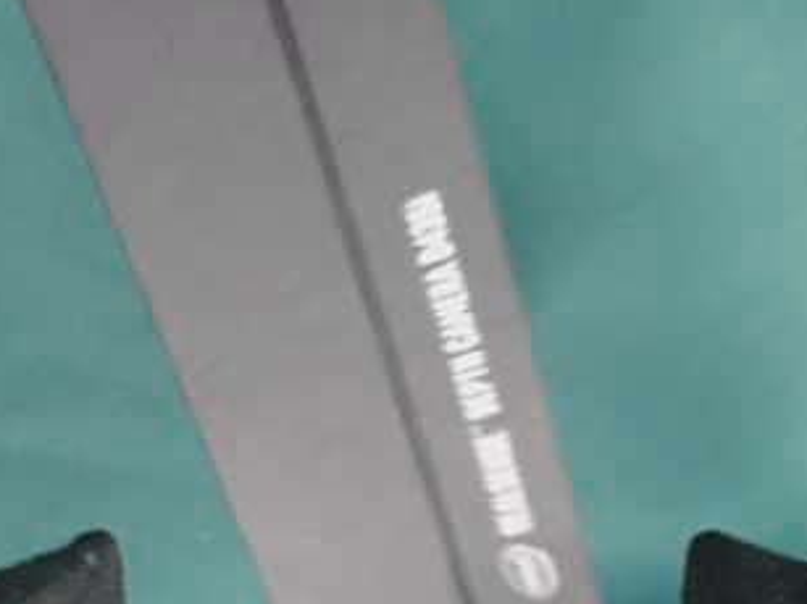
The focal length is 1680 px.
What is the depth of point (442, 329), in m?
0.24
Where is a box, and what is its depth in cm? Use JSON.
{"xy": [300, 258], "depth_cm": 23.0}
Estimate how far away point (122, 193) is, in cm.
22.2
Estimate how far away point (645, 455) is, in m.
0.36
